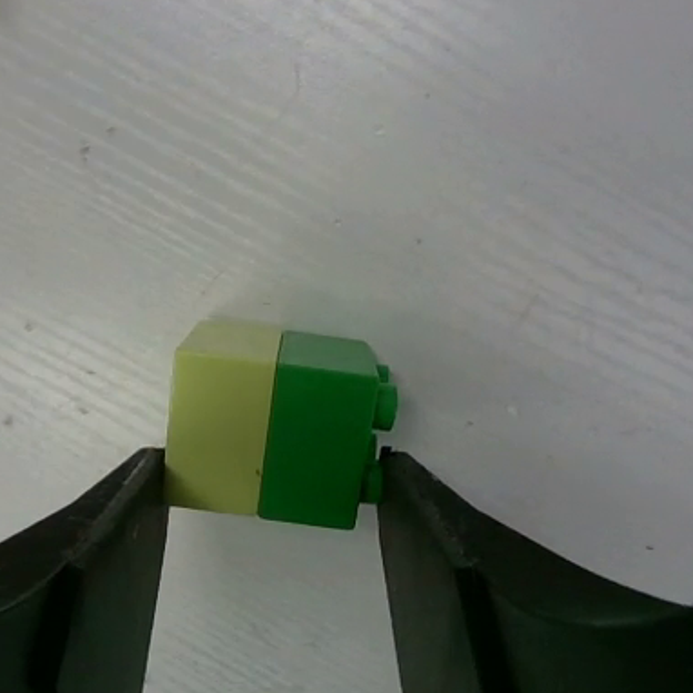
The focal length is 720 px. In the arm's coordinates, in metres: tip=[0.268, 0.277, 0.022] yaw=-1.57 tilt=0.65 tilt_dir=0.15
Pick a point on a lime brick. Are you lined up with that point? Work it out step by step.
Lime brick: pixel (227, 360)
Where the gripper would land if lowered vertically: (271, 465)
Gap right in the image ≈ -0.006 m
Gap up in the image ≈ 0.025 m
Image right, in the arm's axes = (cos(yaw), sin(yaw)) = (cos(-1.57), sin(-1.57)) = (0.001, -1.000)
Image up, in the arm's axes = (-sin(yaw), cos(yaw)) = (1.000, 0.001)
Move = gap right * image right + gap up * image up = -0.006 * (0.001, -1.000) + 0.025 * (1.000, 0.001) = (0.025, 0.006) m
Goal = tip + move = (0.268, 0.277) + (0.025, 0.006) = (0.293, 0.283) m
Length of the move = sqrt(0.025^2 + 0.006^2) = 0.026 m
Lined up (within 0.02 m)? 0.026 >= 0.02, so no
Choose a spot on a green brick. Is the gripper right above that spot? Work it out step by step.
Green brick: pixel (336, 394)
Where the gripper would land if lowered vertically: (271, 465)
Gap right in the image ≈ 0.013 m
Gap up in the image ≈ 0.019 m
Image right, in the arm's axes = (cos(yaw), sin(yaw)) = (cos(-1.57), sin(-1.57)) = (0.001, -1.000)
Image up, in the arm's axes = (-sin(yaw), cos(yaw)) = (1.000, 0.001)
Move = gap right * image right + gap up * image up = 0.013 * (0.001, -1.000) + 0.019 * (1.000, 0.001) = (0.019, -0.013) m
Goal = tip + move = (0.268, 0.277) + (0.019, -0.013) = (0.287, 0.264) m
Length of the move = sqrt(0.019^2 + (-0.013)^2) = 0.023 m
Lined up (within 0.02 m)? 0.023 >= 0.02, so no
